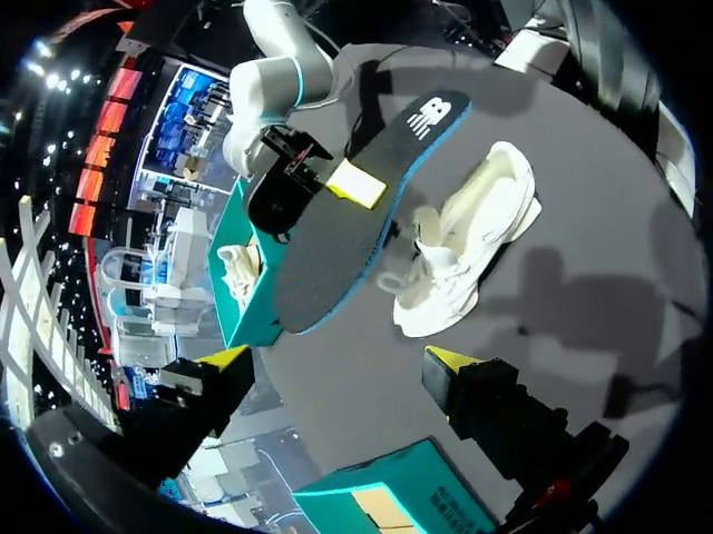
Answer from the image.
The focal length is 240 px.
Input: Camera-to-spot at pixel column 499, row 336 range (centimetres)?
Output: 27.2 cm.
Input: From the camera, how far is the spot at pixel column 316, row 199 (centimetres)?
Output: 20.3 cm.
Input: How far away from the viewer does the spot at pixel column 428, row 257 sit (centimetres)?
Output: 20.7 cm.
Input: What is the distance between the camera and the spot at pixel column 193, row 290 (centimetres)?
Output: 402.0 cm.
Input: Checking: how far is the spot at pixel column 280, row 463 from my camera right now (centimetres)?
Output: 219.5 cm.
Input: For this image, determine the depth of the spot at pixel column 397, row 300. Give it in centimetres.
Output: 33.4 cm.
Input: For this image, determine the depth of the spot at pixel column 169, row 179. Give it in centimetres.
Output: 414.1 cm.
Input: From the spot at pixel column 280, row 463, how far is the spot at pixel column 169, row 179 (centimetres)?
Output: 606.8 cm.
